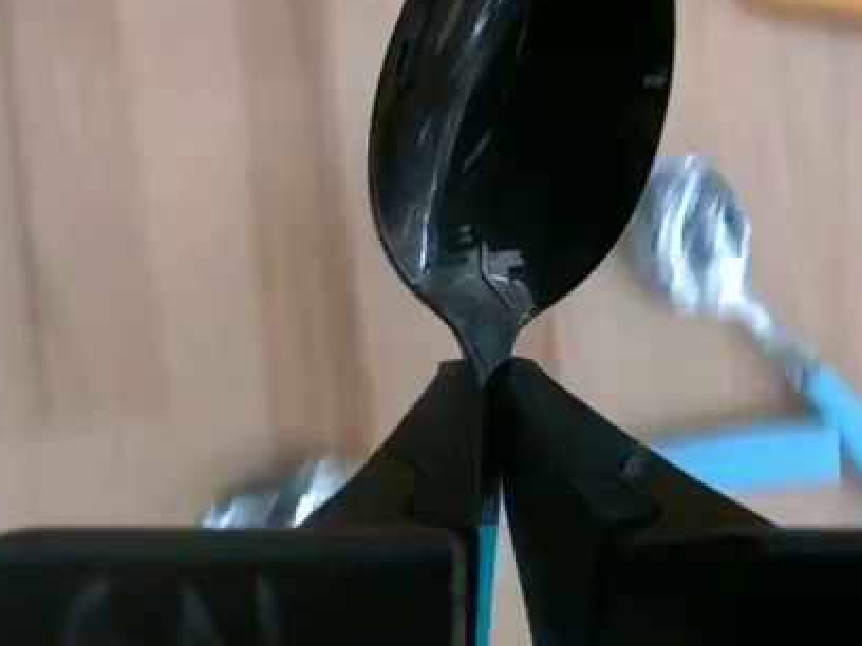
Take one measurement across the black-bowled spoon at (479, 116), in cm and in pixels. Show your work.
Actual size: about 4.5 cm
Opposite edges: (377, 93), (653, 155)
Size in pixels = sqrt((653 - 377)^2 + (155 - 93)^2) = 283 px
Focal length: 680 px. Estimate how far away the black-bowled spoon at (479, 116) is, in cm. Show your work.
Distance = focal length * actual size / size in pixels = 680 * 4.5 / 283 = 10.8 cm
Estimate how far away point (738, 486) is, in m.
0.174
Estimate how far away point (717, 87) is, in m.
0.172
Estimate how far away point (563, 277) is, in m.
0.109
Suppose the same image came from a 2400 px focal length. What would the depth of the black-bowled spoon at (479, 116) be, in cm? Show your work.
Distance = focal length * actual size / size in pixels = 2400 * 4.5 / 283 = 38.2 cm
